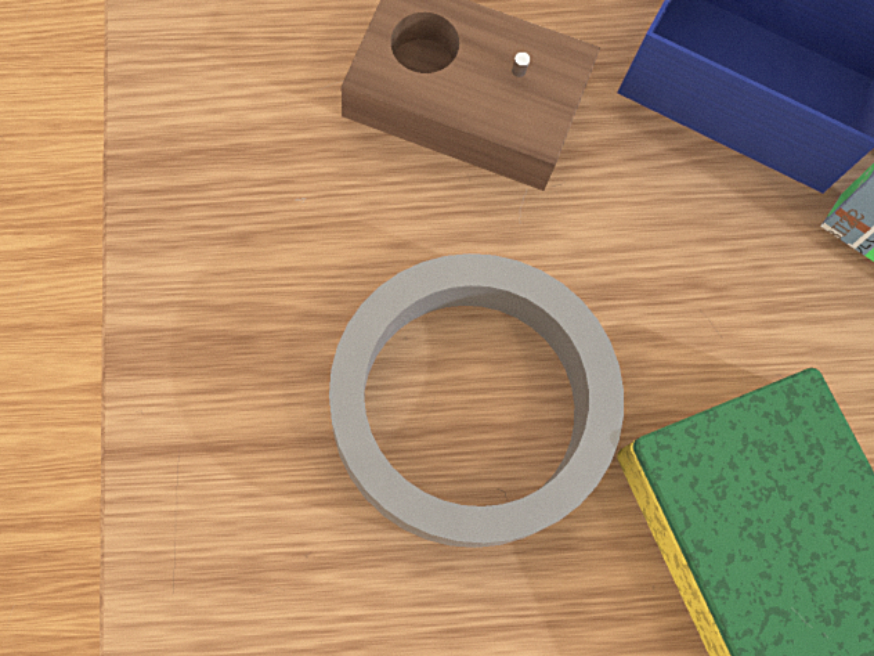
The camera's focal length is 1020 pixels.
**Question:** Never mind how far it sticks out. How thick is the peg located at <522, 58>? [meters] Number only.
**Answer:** 0.005

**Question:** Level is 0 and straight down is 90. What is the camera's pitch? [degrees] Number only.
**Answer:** 74

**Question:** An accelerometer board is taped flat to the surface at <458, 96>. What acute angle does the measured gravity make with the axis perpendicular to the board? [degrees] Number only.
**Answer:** 0

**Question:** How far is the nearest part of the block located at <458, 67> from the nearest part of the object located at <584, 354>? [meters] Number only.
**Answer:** 0.039

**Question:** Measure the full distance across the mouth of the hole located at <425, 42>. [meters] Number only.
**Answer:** 0.026

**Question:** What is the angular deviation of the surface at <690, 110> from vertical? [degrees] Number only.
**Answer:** 0

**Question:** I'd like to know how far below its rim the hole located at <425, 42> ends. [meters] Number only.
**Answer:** 0.019

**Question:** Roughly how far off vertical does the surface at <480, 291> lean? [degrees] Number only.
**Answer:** 2

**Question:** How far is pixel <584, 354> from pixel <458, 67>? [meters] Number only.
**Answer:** 0.116

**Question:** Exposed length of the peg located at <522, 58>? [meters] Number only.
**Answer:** 0.008

